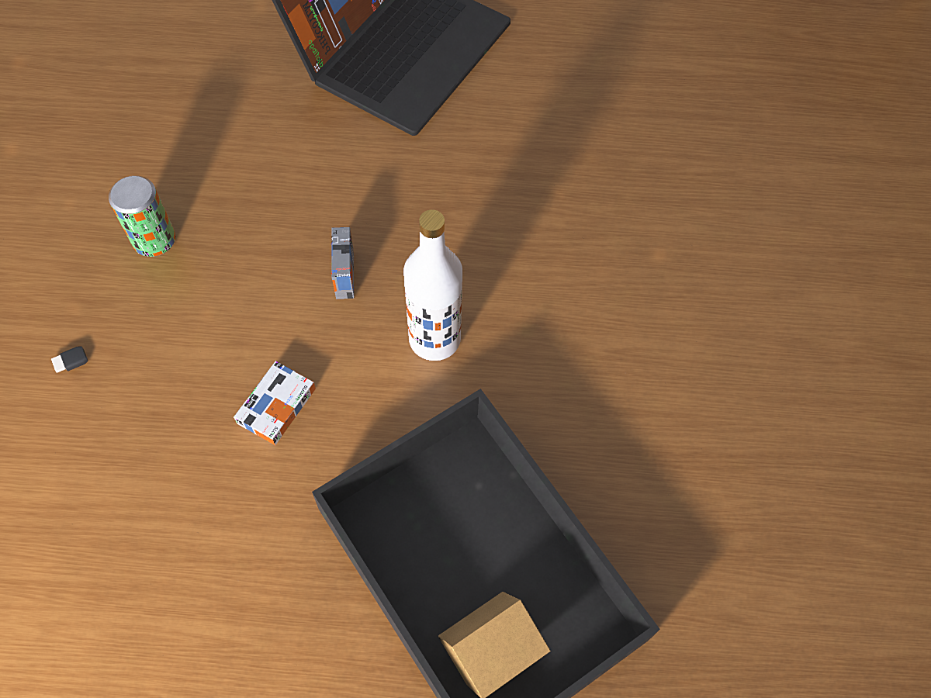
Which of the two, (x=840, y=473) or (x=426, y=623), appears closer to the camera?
(x=426, y=623)

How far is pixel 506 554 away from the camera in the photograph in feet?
4.17

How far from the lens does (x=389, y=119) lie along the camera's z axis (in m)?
1.58

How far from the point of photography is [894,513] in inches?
51.42

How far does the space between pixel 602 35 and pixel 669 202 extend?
0.36 meters

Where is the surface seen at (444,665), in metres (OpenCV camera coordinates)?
(-0.027, 0.394, 1.205)

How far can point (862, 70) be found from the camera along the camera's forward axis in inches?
65.46

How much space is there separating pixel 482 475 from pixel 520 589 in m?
0.16

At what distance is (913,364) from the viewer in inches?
55.46

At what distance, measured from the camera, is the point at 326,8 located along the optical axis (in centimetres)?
158.7

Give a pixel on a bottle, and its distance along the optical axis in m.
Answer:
[433,292], 1.229 m

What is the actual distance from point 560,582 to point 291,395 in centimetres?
44.4

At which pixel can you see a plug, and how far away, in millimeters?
(70, 359), 1375 millimeters

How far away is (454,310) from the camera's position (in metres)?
1.29

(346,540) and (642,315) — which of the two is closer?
(346,540)

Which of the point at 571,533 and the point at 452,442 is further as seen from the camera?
the point at 452,442

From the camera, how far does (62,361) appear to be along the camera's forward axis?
1.38 m

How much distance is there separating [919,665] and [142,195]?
1.21m

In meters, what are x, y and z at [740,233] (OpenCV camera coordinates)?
(0.428, -0.179, 1.506)
